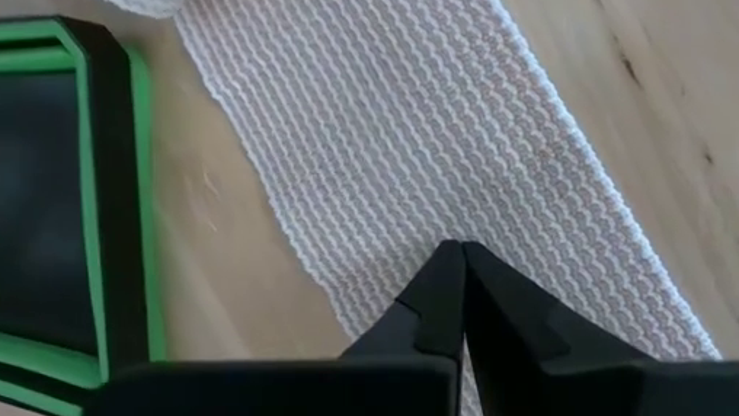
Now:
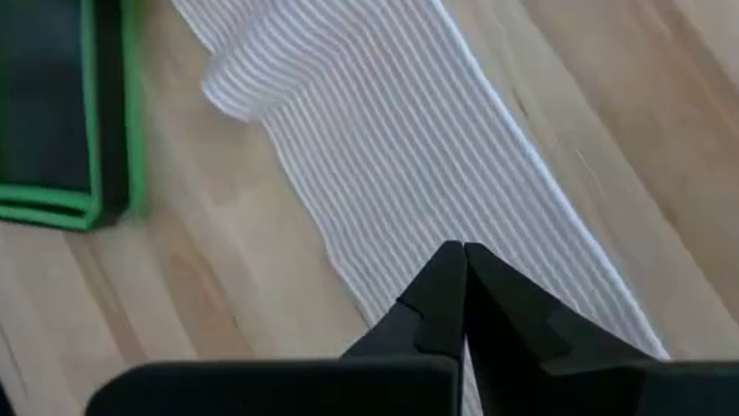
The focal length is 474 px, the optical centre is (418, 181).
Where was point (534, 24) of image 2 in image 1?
out of view
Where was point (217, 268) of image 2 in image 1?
out of view
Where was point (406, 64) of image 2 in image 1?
[554, 252]
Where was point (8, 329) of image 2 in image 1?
out of view
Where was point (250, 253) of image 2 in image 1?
out of view
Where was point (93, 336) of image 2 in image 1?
out of view
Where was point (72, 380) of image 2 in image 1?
out of view
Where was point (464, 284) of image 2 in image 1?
on the gripper
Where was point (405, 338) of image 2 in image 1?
on the gripper
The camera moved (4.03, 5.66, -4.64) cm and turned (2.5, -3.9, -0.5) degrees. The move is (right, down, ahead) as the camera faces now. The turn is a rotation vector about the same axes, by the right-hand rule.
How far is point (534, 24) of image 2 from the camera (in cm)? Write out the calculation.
Match in image 1: out of view, so can't triangulate
Depth by eye ≈ 13.1 cm
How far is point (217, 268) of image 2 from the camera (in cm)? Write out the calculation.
Match in image 1: out of view, so can't triangulate
Depth by eye ≈ 18.5 cm
